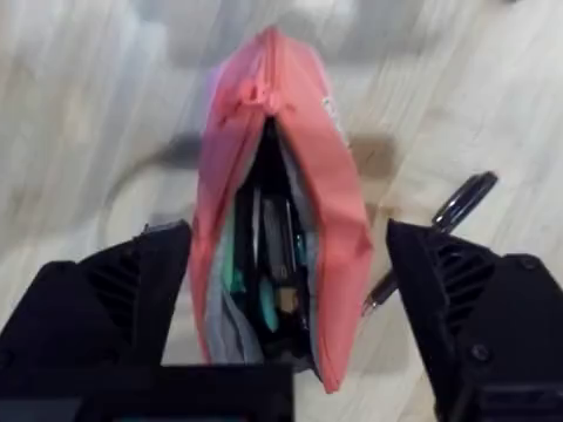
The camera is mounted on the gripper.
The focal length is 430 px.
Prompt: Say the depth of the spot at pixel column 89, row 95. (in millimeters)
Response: 297 millimeters

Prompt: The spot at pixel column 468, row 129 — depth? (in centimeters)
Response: 30.9 centimeters

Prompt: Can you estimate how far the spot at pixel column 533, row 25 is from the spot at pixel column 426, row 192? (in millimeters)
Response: 136 millimeters

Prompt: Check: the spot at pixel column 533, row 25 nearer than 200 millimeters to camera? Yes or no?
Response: no

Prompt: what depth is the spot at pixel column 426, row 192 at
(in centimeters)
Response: 31.9 centimeters

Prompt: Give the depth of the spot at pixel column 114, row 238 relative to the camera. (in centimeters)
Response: 32.0 centimeters

